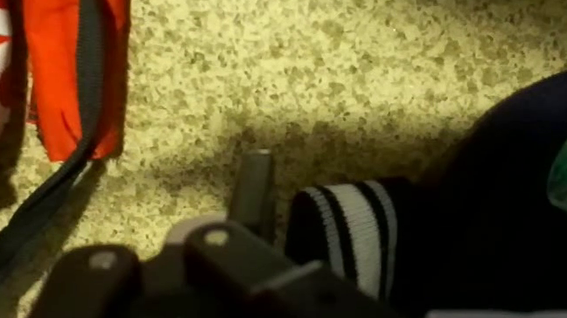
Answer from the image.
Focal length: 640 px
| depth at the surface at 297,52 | 11.0 inches |
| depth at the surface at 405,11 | 10.8 inches |
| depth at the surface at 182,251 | 4.6 inches |
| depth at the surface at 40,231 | 10.3 inches |
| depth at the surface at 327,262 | 10.8 inches |
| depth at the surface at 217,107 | 11.4 inches |
